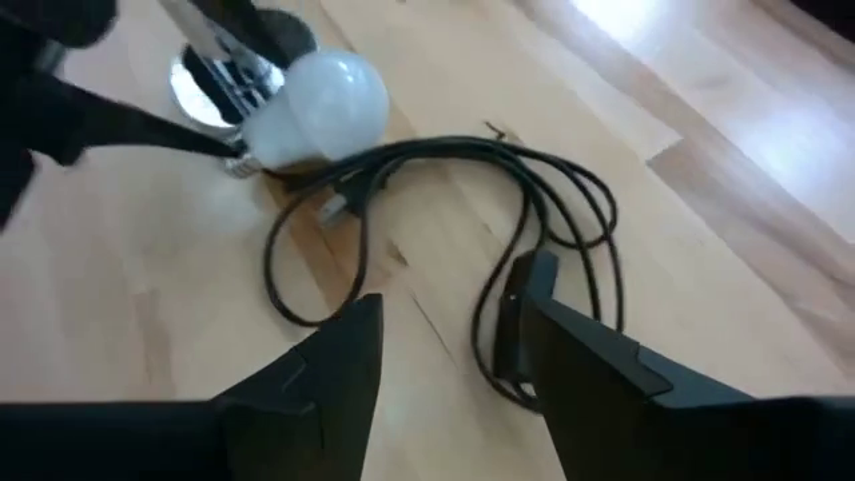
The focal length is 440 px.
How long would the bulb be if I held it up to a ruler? ~7.5 centimetres
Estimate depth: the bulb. ~21.9 centimetres
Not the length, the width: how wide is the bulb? ~5.3 centimetres
